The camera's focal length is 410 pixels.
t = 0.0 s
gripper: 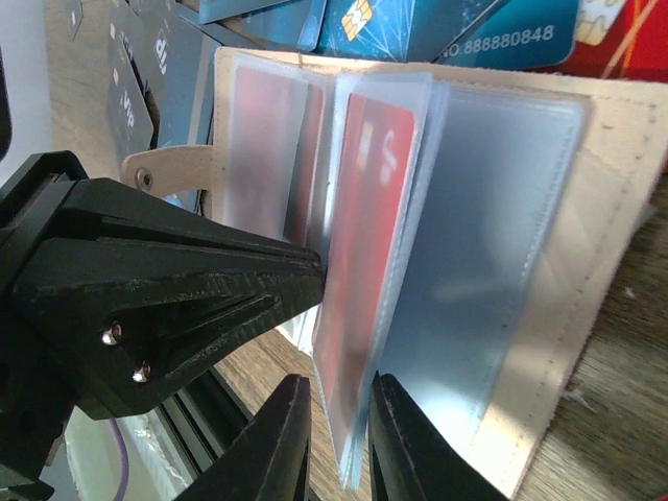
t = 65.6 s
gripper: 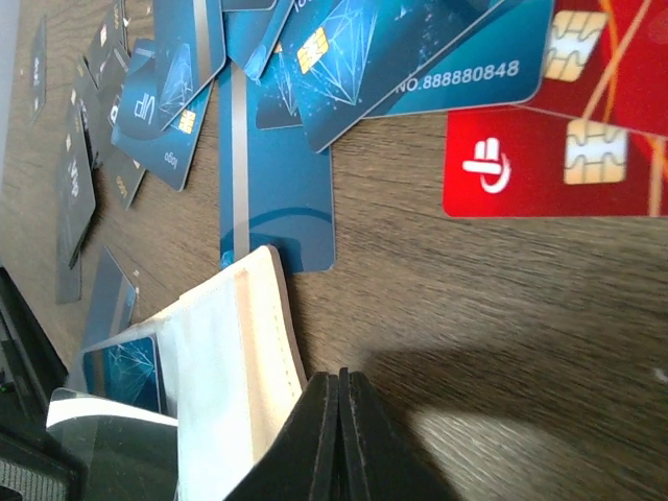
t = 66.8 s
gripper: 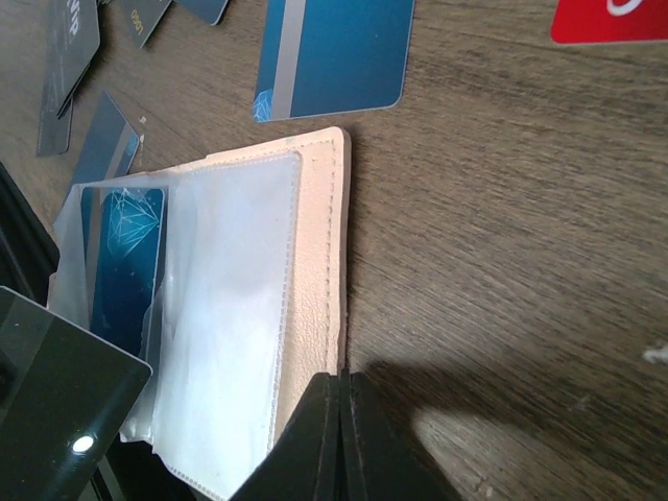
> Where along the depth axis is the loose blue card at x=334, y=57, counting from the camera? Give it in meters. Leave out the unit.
0.110
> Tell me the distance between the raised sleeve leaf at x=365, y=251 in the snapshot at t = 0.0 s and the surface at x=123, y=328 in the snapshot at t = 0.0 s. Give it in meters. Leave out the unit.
0.076
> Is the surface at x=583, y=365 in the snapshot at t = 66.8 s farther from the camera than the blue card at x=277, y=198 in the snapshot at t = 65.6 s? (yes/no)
No
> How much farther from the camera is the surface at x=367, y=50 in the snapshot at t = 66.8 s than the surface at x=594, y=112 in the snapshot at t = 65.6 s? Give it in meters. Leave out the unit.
0.038
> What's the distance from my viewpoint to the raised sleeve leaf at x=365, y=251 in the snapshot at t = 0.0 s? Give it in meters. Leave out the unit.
0.102
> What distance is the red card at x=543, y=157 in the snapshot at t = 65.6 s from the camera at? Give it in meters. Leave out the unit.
0.071
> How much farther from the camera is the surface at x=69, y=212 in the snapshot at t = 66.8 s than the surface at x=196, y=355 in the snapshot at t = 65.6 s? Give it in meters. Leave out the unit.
0.038
